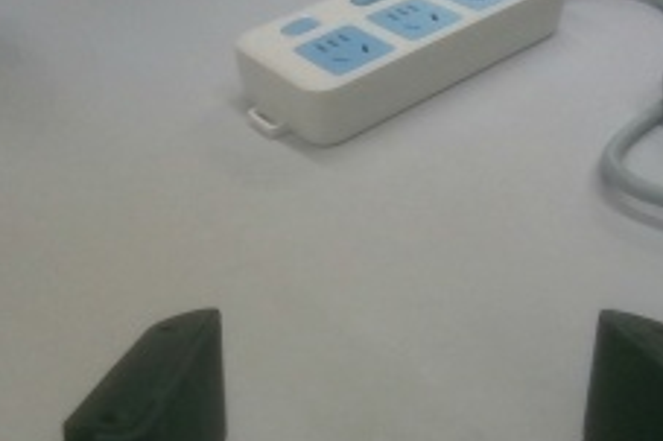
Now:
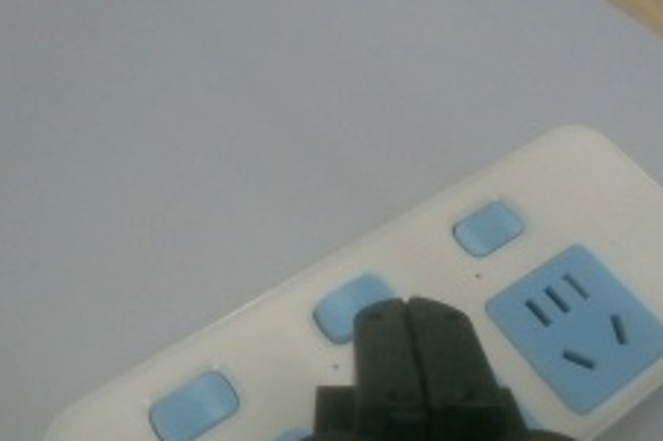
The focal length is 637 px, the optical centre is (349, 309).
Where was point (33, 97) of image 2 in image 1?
out of view
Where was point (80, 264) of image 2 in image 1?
[230, 42]
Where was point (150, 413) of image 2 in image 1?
[280, 30]
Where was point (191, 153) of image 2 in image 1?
[278, 4]
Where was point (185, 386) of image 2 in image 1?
[295, 21]
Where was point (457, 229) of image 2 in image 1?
out of view
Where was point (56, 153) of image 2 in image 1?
[209, 12]
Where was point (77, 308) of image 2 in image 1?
[231, 54]
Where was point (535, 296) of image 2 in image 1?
out of view
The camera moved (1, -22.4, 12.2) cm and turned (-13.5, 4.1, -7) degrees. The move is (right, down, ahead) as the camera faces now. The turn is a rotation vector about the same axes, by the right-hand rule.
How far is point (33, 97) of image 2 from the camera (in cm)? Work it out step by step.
In image 1: out of view, so can't triangulate
Estimated depth: about 20.9 cm
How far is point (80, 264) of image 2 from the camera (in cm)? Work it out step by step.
In image 1: (230, 42)
Lens distortion: small
Corrected for the turn = (230, 42) rotated by (13.5, -4.1, 7) degrees = (210, -183)
Disparity in y = -183 - 264 = -447 px
Pixels from centre = -183 - 309 = -492 px
Depth = (focal length * move down - pixels from centre * move ahead) / disparity = (637 * (-22.4) - (-492) * 12.2) / (-447) = (-14268.8 - (-6002.4)) / (-447) = -8266.4 / (-447) = 18.5 cm
